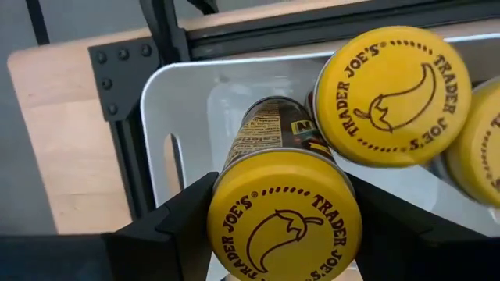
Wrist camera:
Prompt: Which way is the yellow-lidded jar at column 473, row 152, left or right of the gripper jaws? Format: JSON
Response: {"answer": "right"}

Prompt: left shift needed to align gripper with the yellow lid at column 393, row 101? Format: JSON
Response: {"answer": false}

